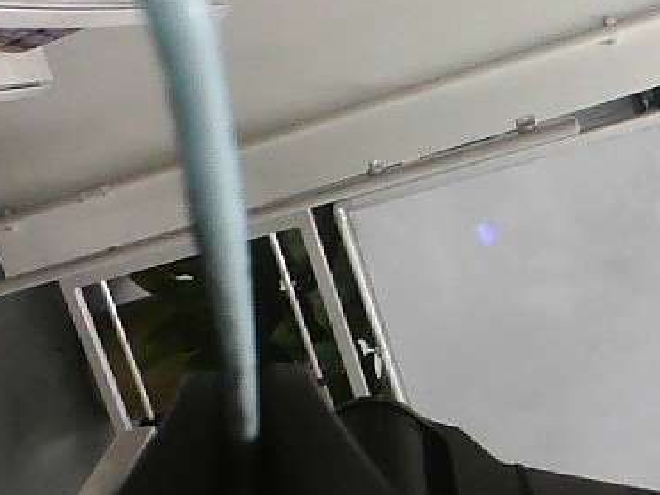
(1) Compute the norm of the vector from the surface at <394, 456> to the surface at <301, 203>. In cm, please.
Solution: 79.4 cm
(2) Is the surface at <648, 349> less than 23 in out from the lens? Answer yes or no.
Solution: no
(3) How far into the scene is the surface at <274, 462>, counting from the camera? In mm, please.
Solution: 95 mm
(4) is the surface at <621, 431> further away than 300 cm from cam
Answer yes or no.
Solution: no
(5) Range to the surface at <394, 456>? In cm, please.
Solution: 45.7 cm
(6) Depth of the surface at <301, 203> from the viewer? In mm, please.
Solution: 1230 mm
